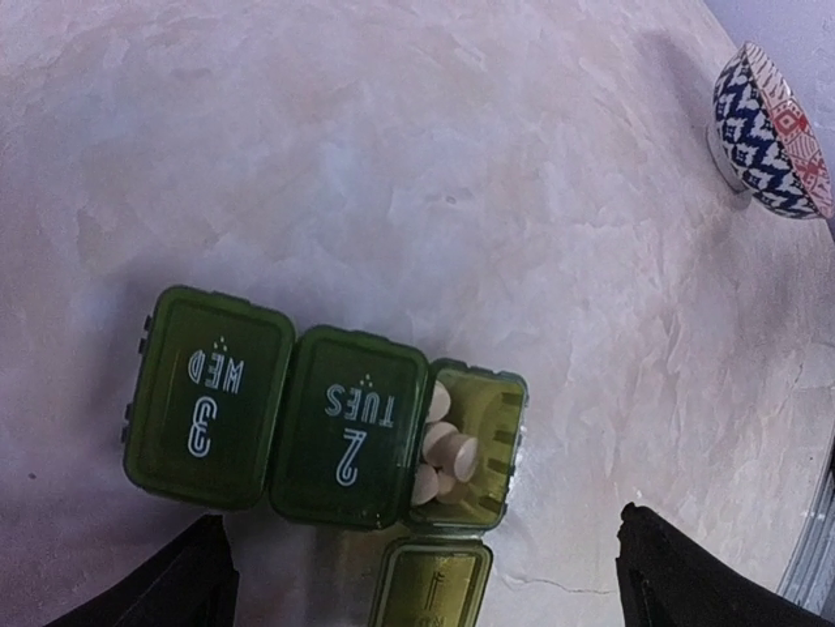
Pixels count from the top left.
- Along the tool's pointing axis, how far past the tip is the patterned bowl at (766, 153) in centimeters? Leave out the unit.
= 13.5
- Which way is the patterned bowl at (766, 153) from the gripper, left or right?
= right
- Which direction, up or down in its own view, must the hand go to point right at the patterned bowl at (766, 153)?
= up
